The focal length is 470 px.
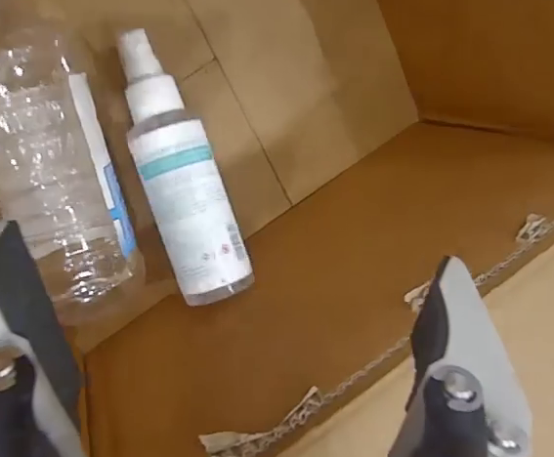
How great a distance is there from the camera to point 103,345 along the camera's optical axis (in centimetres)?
29.6

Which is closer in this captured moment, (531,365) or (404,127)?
(531,365)

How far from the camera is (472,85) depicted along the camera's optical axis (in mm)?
288

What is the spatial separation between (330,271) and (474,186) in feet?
0.291

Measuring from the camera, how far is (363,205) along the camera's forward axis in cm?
29.3

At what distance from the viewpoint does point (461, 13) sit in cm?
26.2

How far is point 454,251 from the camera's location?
0.740ft

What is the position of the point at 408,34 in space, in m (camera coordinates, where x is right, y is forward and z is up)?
(0.084, 0.309, 0.124)

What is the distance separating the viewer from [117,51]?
0.259 m

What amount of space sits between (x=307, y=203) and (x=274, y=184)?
2.7 centimetres

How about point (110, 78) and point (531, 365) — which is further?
point (110, 78)

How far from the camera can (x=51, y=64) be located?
21.1 centimetres

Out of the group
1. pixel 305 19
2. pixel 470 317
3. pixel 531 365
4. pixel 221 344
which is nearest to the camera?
pixel 470 317

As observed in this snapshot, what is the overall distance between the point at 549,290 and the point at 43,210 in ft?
0.758

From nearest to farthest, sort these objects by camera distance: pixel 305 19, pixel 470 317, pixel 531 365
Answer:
pixel 470 317 → pixel 531 365 → pixel 305 19

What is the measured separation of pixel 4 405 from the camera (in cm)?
7.6

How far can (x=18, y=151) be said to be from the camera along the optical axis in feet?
0.680

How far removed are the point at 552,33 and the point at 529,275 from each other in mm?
113

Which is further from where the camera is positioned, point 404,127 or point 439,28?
point 404,127

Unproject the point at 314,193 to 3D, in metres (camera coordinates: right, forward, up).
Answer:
(0.026, 0.336, 0.024)

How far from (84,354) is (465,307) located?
0.846ft

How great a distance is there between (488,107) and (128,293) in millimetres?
237

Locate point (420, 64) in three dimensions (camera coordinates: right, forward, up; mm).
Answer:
(93, 317, 107)
